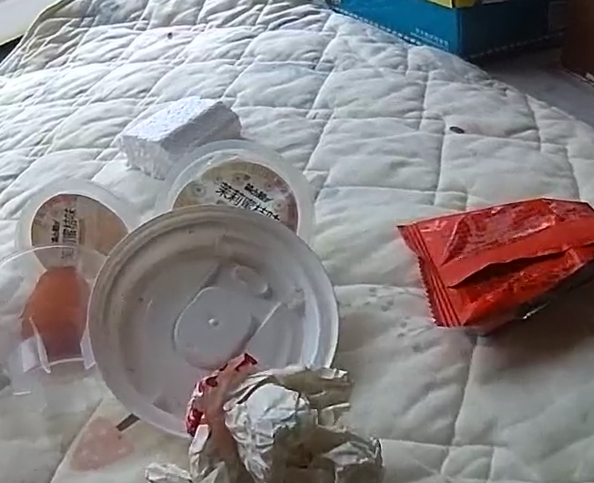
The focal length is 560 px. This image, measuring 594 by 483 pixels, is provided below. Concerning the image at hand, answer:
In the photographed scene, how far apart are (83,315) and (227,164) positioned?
9.4 centimetres

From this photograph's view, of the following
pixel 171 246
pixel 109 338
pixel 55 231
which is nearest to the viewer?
pixel 109 338

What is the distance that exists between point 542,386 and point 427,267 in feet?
0.22

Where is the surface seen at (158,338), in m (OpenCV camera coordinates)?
(-0.055, 0.037, 0.213)

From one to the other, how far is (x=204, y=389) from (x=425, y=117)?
0.26 meters

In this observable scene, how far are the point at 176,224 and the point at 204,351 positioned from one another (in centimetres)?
5.4

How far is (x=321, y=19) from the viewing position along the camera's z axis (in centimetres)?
53.0

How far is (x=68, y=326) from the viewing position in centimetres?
23.2

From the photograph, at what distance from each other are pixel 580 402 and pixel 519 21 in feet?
1.14

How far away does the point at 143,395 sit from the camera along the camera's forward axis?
0.20 metres

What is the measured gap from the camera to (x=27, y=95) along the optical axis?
511mm

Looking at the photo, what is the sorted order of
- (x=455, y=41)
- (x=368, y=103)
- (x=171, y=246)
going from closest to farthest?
1. (x=171, y=246)
2. (x=368, y=103)
3. (x=455, y=41)

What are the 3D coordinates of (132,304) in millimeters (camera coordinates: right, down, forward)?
(-65, 24, 215)

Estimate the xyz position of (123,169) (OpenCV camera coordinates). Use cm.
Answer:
(-11.2, -4.9, 35.4)

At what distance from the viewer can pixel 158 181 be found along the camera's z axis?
1.091 ft

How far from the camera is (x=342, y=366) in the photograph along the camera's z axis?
0.22m

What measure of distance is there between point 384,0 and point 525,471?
420mm

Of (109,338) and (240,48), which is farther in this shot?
(240,48)

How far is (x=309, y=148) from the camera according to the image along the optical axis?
344mm

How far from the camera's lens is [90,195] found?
24.0 centimetres

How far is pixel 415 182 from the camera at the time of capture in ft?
1.00

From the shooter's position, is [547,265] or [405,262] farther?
[405,262]

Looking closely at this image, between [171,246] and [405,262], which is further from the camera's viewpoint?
[405,262]
